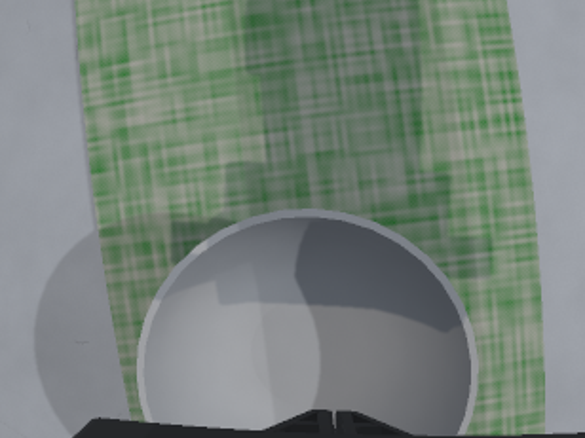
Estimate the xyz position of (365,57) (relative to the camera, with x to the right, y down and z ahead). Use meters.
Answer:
(0.033, -0.073, 0.271)

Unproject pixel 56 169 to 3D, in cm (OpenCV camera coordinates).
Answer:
(-11.4, -2.5, 28.2)

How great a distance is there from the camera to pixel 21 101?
282 millimetres

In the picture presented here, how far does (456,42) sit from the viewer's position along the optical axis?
268 millimetres

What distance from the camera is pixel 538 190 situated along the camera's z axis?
0.892 ft

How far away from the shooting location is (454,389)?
0.24 m

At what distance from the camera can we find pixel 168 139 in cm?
27.7

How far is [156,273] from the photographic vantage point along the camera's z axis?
28.0 centimetres

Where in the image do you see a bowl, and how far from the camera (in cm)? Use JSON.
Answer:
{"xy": [308, 330], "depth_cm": 27.4}

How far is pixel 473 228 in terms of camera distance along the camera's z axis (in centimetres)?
27.2

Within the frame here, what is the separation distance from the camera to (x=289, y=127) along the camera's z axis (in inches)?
10.79
